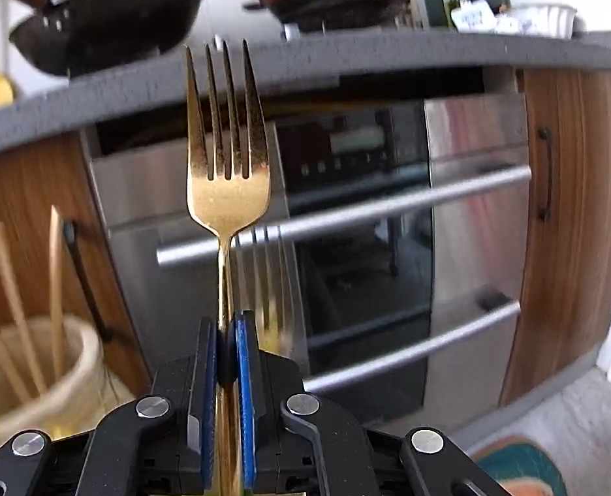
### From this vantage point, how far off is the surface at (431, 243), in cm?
Approx. 52.3 cm

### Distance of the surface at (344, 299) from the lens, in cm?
Approx. 50.8 cm

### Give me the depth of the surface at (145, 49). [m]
Approx. 0.559 m

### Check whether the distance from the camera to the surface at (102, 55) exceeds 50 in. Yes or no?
No

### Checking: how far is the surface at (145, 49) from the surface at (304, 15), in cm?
Approx. 28.2 cm

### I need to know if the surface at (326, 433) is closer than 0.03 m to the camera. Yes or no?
No

